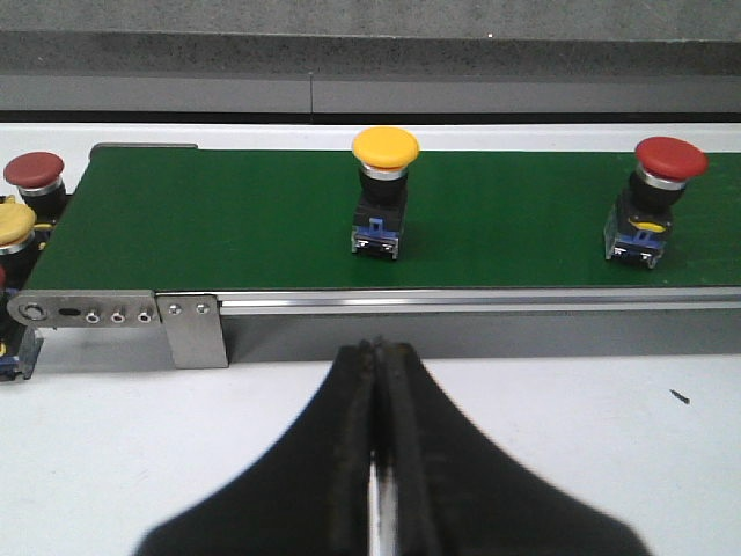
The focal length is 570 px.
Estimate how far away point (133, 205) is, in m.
0.385
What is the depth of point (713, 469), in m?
0.339
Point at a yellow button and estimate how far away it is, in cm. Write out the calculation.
Position in the image: (387, 147)
Edges: (352, 147), (418, 147)
Span in pixels = 418 - 352 = 66 px
Actual span ≈ 3.7 cm
Distance from the camera = focal length × actual span / span in pixels = 570 × 3.7 / 66 = 32.0 cm
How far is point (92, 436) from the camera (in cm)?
33.5
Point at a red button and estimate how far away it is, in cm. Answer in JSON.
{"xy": [667, 156], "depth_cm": 32.8}
